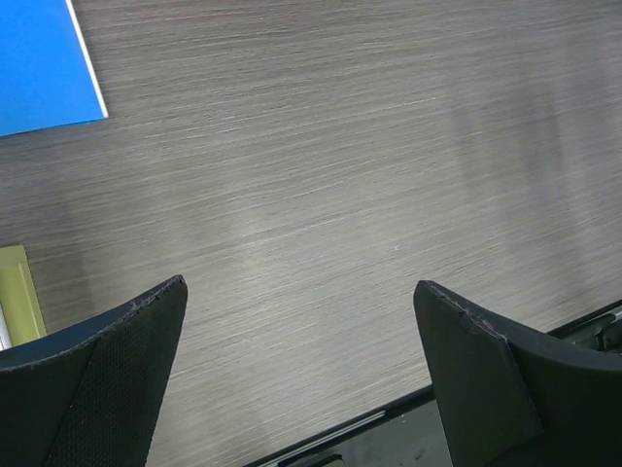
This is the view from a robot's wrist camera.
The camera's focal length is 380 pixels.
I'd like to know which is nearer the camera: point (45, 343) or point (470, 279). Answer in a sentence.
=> Measured from the camera, the closer of point (45, 343) and point (470, 279) is point (45, 343).
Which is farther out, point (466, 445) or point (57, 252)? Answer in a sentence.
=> Between point (466, 445) and point (57, 252), the one lying at greater depth is point (57, 252).
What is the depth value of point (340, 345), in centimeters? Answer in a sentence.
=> In this image, the depth of point (340, 345) is roughly 42.2 cm.
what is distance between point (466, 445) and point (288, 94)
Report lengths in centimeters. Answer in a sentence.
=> A string stretched from point (466, 445) to point (288, 94) would measure 35.9 cm.
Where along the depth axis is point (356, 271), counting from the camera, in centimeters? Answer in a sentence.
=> The estimated depth of point (356, 271) from the camera is 42.4 cm.
